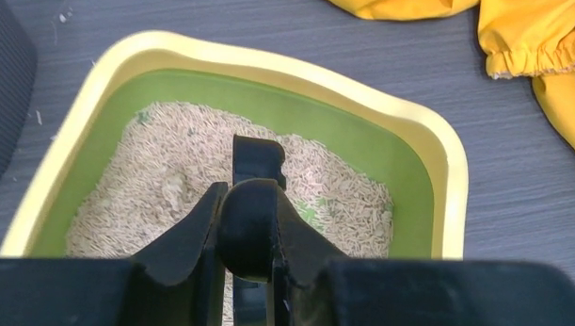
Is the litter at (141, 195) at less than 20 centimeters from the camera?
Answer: no
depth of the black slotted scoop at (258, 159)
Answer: ~19.8 centimeters
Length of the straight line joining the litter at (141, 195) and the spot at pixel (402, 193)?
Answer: ~21.1 centimeters
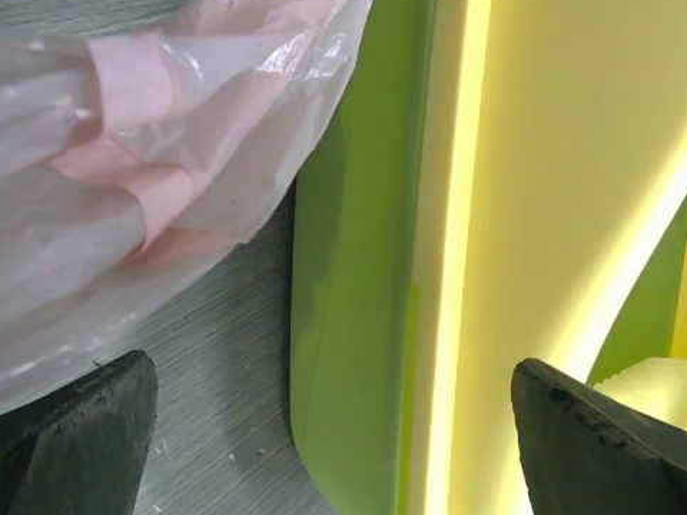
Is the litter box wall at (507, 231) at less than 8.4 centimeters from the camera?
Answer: no
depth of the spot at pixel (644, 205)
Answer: ~15.8 centimeters
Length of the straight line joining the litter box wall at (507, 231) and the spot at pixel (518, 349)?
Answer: ~3.3 centimeters
